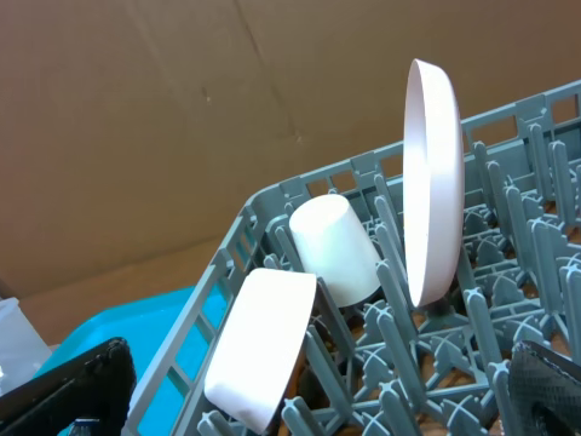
The picture puts the point at 558,201 at a depth of 34.0 cm.
The point at 132,286 has a depth from the camera of 68.9 cm.
The point at 528,390 sits 8.3 cm from the camera.
The point at 56,178 and the point at 132,286 sit about 24.8 cm from each other.
The distance from the point at 373,76 to the point at 236,91 is 19.9 cm.
The point at 78,378 sits 7.8 cm from the camera.
Comparing the point at 56,178 with the point at 236,91, the object at greater depth is the point at 56,178.
